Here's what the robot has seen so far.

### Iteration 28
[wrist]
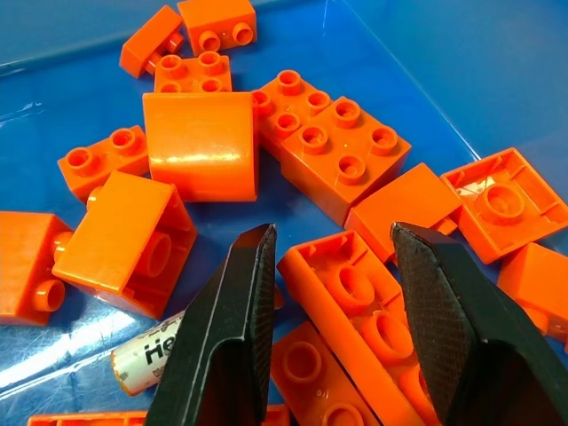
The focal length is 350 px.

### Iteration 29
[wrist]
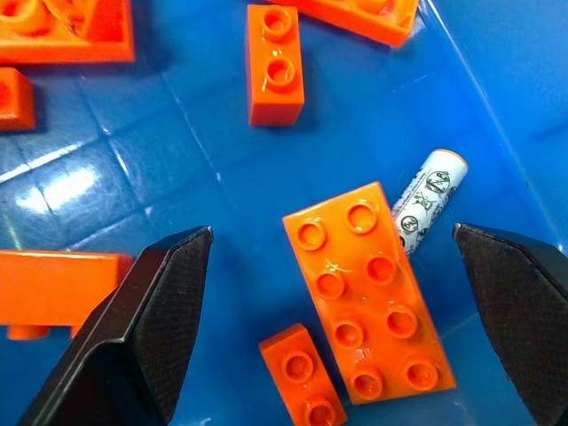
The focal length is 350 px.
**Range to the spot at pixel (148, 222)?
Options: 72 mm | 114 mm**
114 mm

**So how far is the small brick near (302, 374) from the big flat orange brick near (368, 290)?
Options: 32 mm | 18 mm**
32 mm

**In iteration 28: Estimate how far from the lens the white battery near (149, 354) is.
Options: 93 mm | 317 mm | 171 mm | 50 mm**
93 mm

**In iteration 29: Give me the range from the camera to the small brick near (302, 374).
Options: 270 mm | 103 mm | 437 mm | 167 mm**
103 mm

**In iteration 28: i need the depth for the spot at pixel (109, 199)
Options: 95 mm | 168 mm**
95 mm

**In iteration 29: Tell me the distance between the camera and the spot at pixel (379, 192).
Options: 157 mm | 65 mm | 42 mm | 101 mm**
101 mm

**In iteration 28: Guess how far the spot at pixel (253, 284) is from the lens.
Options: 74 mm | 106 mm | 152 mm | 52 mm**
74 mm

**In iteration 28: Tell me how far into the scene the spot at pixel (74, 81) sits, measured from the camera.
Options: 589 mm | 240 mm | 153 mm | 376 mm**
153 mm

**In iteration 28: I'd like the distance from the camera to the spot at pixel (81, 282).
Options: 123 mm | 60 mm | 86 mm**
86 mm

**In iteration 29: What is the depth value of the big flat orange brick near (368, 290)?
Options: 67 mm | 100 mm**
100 mm

